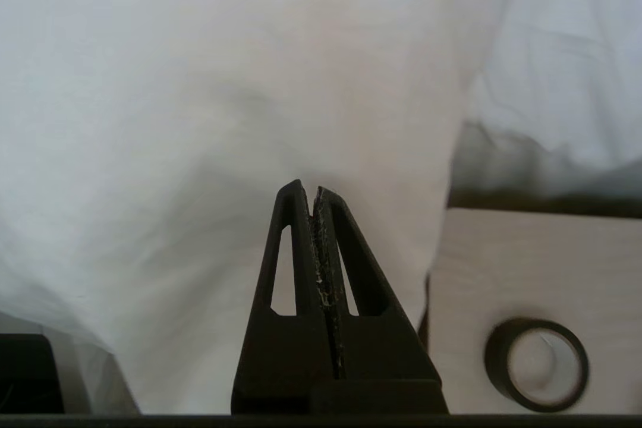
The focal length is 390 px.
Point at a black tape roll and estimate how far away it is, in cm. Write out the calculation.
Pixel: (509, 331)
Opposite edges: (517, 402), (557, 323)
Apparent size = sqrt((557 - 517)^2 + (402 - 323)^2) = 89 px
Real size ≈ 5.6 cm
Depth = focal length * real size / apparent size = 390 * 5.6 / 89 = 24.5 cm
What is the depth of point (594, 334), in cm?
25.2
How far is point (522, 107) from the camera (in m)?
0.231
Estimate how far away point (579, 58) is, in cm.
22.3
